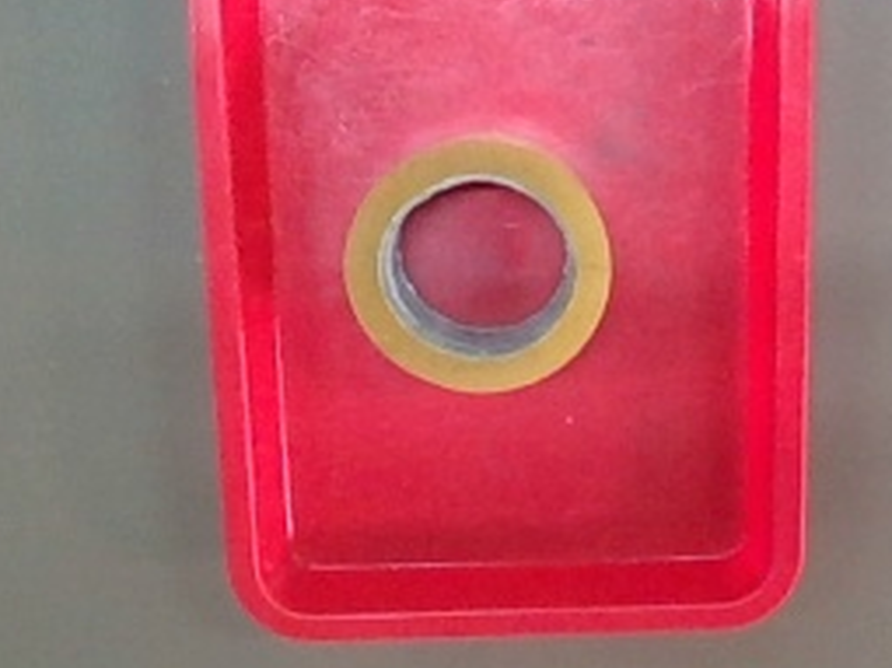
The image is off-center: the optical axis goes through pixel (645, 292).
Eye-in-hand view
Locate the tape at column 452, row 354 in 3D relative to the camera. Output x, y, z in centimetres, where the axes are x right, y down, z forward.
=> [-8.5, 2.8, 60.0]
